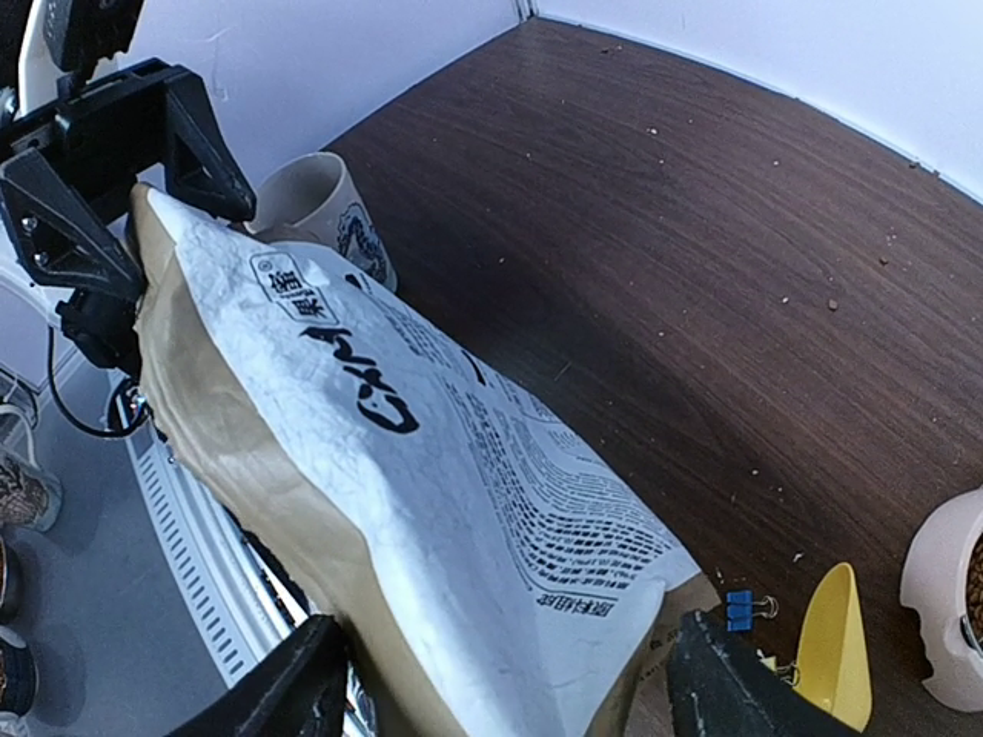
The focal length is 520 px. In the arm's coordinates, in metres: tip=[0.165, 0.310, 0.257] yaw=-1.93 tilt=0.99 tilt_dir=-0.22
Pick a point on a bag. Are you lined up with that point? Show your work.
Bag: pixel (397, 467)
Spot straight below the gripper: (507, 643)
Gap right in the picture ≈ -0.021 m
Gap up in the picture ≈ 0.035 m
Picture right, in the arm's axes = (cos(yaw), sin(yaw)) = (cos(-1.93), sin(-1.93)) = (-0.352, -0.936)
Picture up, in the arm's axes = (-sin(yaw), cos(yaw)) = (0.936, -0.352)
Move = gap right × picture right + gap up × picture up = -0.021 × (-0.352, -0.936) + 0.035 × (0.936, -0.352) = (0.040, 0.007) m
New position = tip + move = (0.165, 0.310) + (0.040, 0.007) = (0.205, 0.317) m
Distance to move = √(0.040² + 0.007²) = 0.041 m
Lined up (within 0.02 m)? 0.041 ≥ 0.02, so no
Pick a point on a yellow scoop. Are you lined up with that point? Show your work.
Yellow scoop: pixel (834, 671)
Spot straight below the gripper: (507, 643)
Gap right in the picture ≈ 0.142 m
Gap up in the picture ≈ -0.034 m
Picture right, in the arm's axes = (cos(yaw), sin(yaw)) = (cos(-1.93), sin(-1.93)) = (-0.352, -0.936)
Picture up, in the arm's axes = (-sin(yaw), cos(yaw)) = (0.936, -0.352)
Move = gap right × picture right + gap up × picture up = 0.142 × (-0.352, -0.936) + (-0.034) × (0.936, -0.352) = (-0.082, -0.121) m
New position = tip + move = (0.165, 0.310) + (-0.082, -0.121) = (0.083, 0.189) m
Distance to move = √((-0.082)² + (-0.121)²) = 0.146 m
Lined up (within 0.02 m)? 0.146 ≥ 0.02, so no
